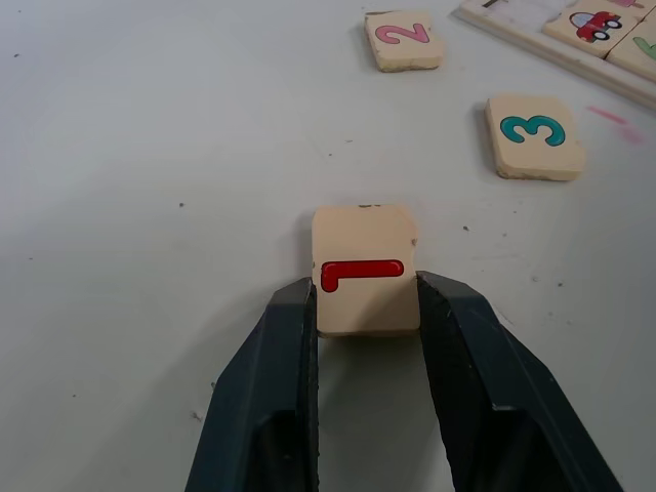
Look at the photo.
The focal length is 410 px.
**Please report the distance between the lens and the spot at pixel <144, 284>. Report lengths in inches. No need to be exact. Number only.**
4

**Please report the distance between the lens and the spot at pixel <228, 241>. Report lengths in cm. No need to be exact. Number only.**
11

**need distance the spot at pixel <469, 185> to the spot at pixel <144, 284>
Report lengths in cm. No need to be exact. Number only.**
10

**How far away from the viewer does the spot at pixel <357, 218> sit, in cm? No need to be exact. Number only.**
11

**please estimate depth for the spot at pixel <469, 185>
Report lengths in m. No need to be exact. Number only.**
0.12

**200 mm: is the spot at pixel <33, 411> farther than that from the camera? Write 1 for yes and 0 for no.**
0

